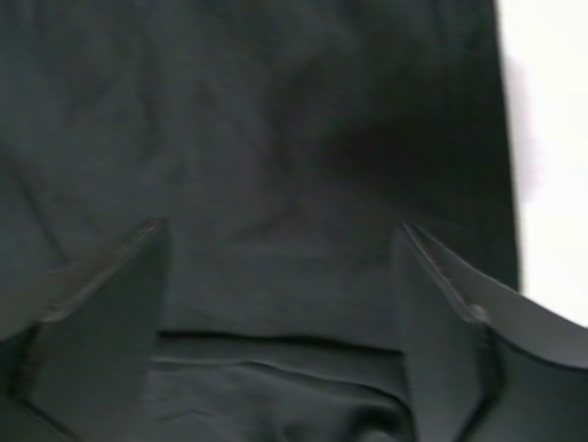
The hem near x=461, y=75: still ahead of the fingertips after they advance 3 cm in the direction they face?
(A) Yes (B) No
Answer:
(A)
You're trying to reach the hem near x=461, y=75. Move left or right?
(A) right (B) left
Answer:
(A)
